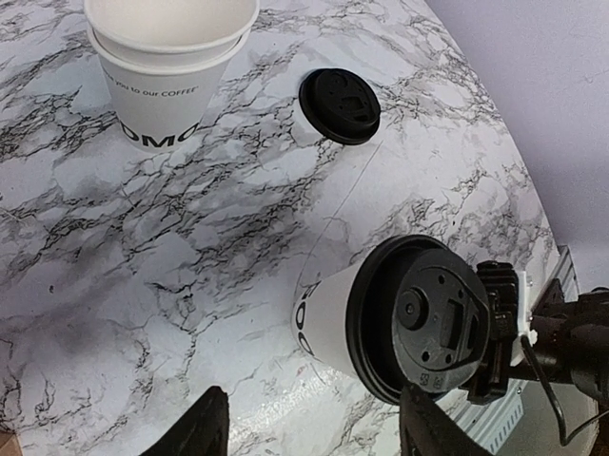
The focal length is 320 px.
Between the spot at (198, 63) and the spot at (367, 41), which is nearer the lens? the spot at (198, 63)
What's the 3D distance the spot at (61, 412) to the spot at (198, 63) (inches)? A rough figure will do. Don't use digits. nine inches
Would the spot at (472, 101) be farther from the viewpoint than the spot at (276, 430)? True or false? true
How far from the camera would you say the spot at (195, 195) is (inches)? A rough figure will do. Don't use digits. nine inches
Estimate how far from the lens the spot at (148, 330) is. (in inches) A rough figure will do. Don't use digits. eight inches
